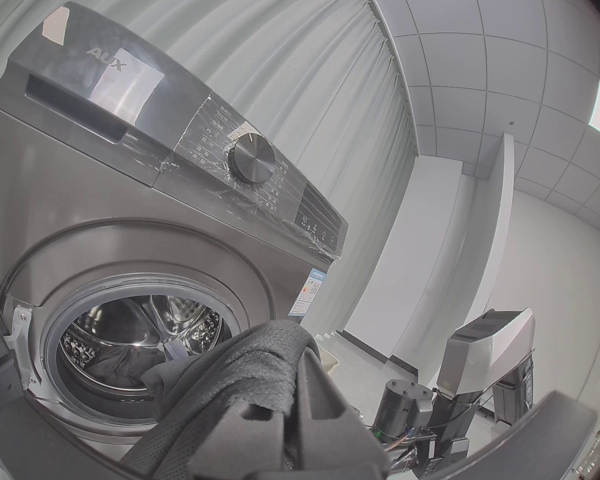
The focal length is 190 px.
Query: Which of pixel (x=343, y=307) and pixel (x=170, y=229) is the camera farther from?
Result: pixel (x=343, y=307)
Query: Find which of pixel (x=369, y=342) and pixel (x=157, y=173) lies farther from the camera.
Result: pixel (x=369, y=342)
Query: What distance is pixel (x=229, y=183) from the camera at? Roughly is fine.
Result: approx. 0.2 m
Query: Work out how far pixel (x=449, y=276) is from the camera's viewpoint. Roughly is fine.
Result: approx. 2.1 m
Query: Measure how far pixel (x=229, y=183) and pixel (x=343, y=307) are from each other. Roughly is fine.
Result: approx. 2.2 m
Query: Pixel (x=336, y=326) — depth? Roughly is fine.
Result: approx. 2.2 m
